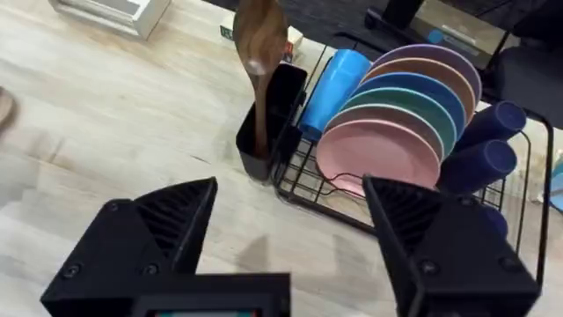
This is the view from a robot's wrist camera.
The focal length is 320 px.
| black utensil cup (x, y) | (273, 114) |
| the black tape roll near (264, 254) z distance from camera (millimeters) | No black tape roll visible |
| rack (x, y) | (352, 207) |
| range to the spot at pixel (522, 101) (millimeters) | 1181 |
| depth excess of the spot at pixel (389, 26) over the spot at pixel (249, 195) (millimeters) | 1198 |
